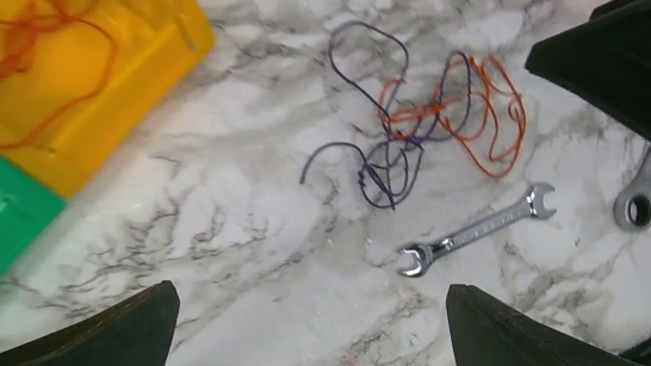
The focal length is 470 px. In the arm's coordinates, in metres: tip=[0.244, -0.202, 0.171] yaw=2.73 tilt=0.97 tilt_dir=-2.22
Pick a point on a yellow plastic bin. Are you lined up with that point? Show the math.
Yellow plastic bin: pixel (147, 8)
Going straight down, the gripper lands at: (242, 281)
Gap right in the picture ≈ -0.059 m
Gap up in the picture ≈ 0.154 m
Picture right, in the arm's axes = (cos(yaw), sin(yaw)) = (cos(2.73), sin(2.73)) = (-0.916, 0.400)
Picture up, in the arm's axes = (-sin(yaw), cos(yaw)) = (-0.400, -0.916)
Move = gap right × picture right + gap up × picture up = -0.059 × (-0.916, 0.400) + 0.154 × (-0.400, -0.916) = (-0.008, -0.165) m
New position = tip + move = (0.244, -0.202) + (-0.008, -0.165) = (0.236, -0.367) m
Length of the move = √((-0.008)² + (-0.165)²) = 0.165 m
Lined up (within 0.02 m)? 0.165 ≥ 0.02, so no
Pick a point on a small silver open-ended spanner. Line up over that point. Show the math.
Small silver open-ended spanner: pixel (528, 205)
Going straight down, the gripper lands at: (242, 281)
Gap right in the picture ≈ 0.222 m
Gap up in the picture ≈ 0.057 m
Picture right, in the arm's axes = (cos(yaw), sin(yaw)) = (cos(2.73), sin(2.73)) = (-0.916, 0.400)
Picture up, in the arm's axes = (-sin(yaw), cos(yaw)) = (-0.400, -0.916)
Move = gap right × picture right + gap up × picture up = 0.222 × (-0.916, 0.400) + 0.057 × (-0.400, -0.916) = (-0.226, 0.037) m
New position = tip + move = (0.244, -0.202) + (-0.226, 0.037) = (0.018, -0.165) m
Length of the move = √((-0.226)² + 0.037²) = 0.229 m
Lined up before the move (within 0.02 m)? 0.229 ≥ 0.02, so no
